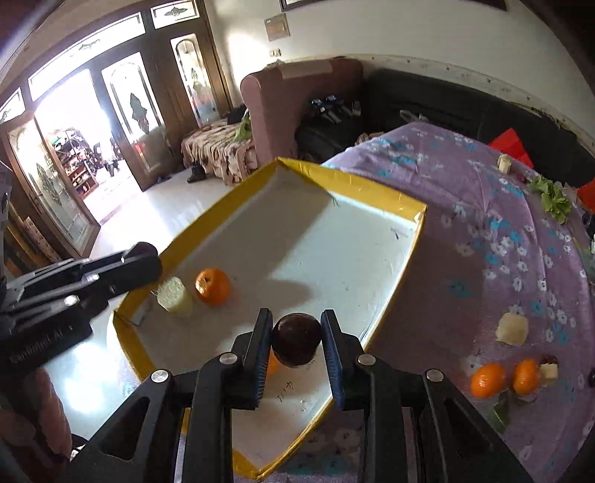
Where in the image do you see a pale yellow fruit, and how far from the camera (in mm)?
(174,296), 198 mm

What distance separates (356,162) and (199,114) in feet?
10.114

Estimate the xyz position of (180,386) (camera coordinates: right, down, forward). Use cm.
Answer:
(-3.9, 4.5, 6.3)

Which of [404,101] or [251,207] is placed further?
[404,101]

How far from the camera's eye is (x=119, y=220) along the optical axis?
6.703 feet

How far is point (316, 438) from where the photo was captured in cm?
13.0

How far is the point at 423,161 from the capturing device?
0.354 meters

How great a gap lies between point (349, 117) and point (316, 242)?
1.292m

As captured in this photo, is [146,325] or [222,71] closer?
[146,325]

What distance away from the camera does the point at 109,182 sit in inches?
124.05

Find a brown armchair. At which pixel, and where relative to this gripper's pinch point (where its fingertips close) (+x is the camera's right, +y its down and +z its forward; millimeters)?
(283, 100), offset (-63, -905, 928)

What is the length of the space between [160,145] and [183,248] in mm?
2940

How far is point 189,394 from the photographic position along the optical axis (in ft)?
0.198

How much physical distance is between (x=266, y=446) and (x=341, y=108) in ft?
5.085

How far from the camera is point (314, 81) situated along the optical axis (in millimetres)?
1092

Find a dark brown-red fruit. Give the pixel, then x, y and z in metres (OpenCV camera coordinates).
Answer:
[296, 339], at (0.001, 0.037, 0.098)

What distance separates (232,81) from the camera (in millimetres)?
2363

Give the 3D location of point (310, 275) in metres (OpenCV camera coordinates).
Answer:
(0.016, 0.019, 0.224)

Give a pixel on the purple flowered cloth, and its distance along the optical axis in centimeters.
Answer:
(483, 230), 22.7 centimeters

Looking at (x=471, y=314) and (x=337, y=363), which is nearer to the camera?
(x=337, y=363)

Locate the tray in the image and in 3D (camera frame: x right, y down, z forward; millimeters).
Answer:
(357, 182), at (81, -94, 273)

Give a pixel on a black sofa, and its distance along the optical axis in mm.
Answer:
(446, 108), 911 mm

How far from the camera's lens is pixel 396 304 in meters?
0.194
